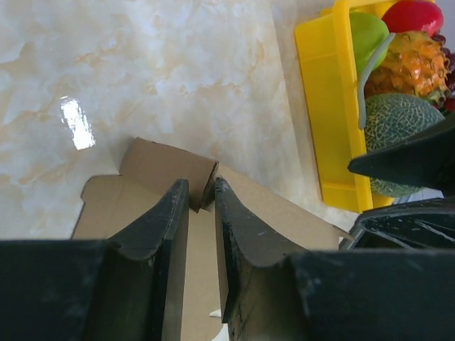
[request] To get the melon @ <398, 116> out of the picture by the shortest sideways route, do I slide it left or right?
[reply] right
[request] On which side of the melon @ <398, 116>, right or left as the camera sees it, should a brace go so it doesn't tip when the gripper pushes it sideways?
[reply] right
